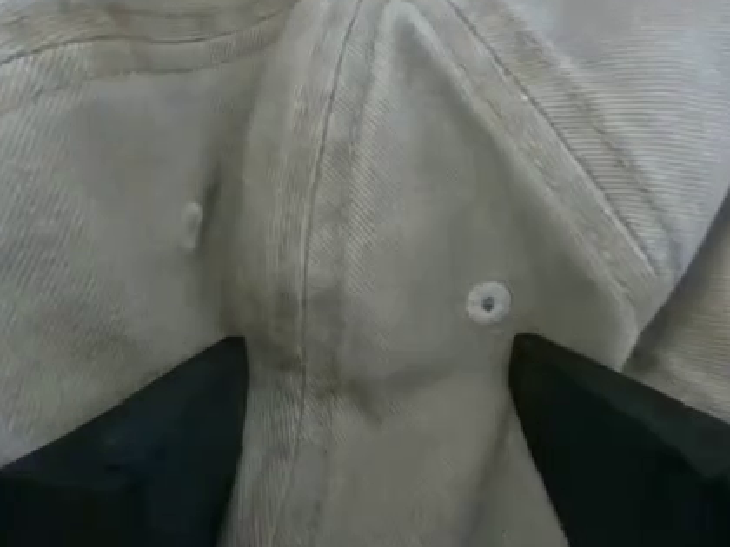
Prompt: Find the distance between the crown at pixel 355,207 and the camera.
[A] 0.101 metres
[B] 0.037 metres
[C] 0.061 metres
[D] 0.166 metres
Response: [A]

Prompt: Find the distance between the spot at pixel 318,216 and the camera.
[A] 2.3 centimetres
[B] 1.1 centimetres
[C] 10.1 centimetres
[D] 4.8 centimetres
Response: [C]

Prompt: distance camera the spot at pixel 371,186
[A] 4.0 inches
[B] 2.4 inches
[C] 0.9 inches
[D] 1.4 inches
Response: [A]

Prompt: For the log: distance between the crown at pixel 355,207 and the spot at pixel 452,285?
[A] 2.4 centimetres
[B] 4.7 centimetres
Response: [A]

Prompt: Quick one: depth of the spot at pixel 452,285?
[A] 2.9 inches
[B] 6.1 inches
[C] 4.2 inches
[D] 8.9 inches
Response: [C]

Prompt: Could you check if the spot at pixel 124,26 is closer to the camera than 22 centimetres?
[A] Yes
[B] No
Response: [A]

